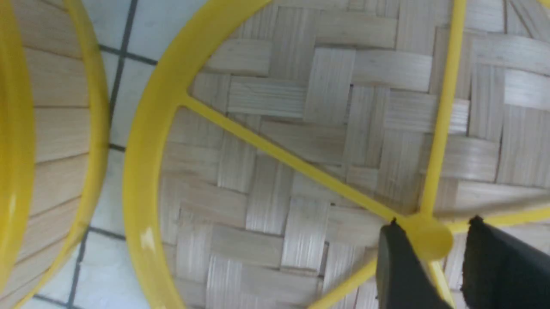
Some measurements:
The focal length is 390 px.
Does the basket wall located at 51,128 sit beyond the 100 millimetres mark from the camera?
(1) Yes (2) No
(1)
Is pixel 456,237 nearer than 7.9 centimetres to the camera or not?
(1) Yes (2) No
(2)
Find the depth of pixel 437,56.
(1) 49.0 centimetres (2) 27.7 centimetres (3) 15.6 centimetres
(3)
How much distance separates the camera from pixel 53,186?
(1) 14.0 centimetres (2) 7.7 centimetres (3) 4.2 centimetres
(1)
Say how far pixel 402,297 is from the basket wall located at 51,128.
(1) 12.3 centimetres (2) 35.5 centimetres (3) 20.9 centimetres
(1)
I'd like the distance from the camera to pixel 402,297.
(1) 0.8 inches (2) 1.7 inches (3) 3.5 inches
(3)
